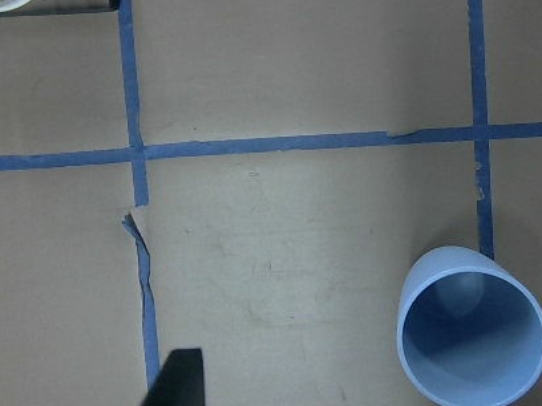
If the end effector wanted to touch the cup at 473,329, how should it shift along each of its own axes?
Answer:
3.0 in right / 3.8 in down / 9.6 in forward
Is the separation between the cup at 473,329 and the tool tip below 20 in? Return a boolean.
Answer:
true
